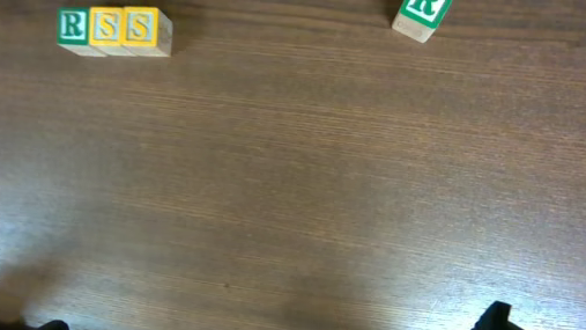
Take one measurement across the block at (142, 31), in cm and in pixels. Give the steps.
True size ≈ 4.0 cm
Endpoints: (123, 31), (171, 31)
Size in pixels = 171 - 123 = 48 px
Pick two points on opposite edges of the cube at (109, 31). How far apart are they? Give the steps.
True size ≈ 2.9 cm
Endpoints: (90, 31), (123, 31)
Size in pixels = 123 - 90 = 33 px
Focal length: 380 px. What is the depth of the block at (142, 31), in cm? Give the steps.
Distance = focal length × true size / size in pixels = 380 × 4.0 / 48 = 31.7 cm
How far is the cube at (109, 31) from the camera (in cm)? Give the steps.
Distance = focal length × true size / size in pixels = 380 × 2.9 / 33 = 33.4 cm
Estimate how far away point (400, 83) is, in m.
0.308
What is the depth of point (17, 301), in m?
0.391
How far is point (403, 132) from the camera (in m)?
0.311
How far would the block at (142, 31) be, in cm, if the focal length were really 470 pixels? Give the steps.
Distance = focal length × true size / size in pixels = 470 × 4.0 / 48 = 39.2 cm
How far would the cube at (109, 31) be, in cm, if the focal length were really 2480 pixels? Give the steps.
Distance = focal length × true size / size in pixels = 2480 × 2.9 / 33 = 217.9 cm
